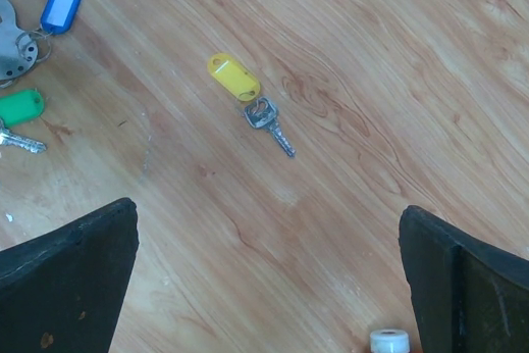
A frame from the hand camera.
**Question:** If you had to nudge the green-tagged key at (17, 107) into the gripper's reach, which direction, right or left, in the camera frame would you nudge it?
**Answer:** right

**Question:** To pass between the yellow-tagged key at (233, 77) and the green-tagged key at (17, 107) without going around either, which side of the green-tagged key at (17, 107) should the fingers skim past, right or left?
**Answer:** right

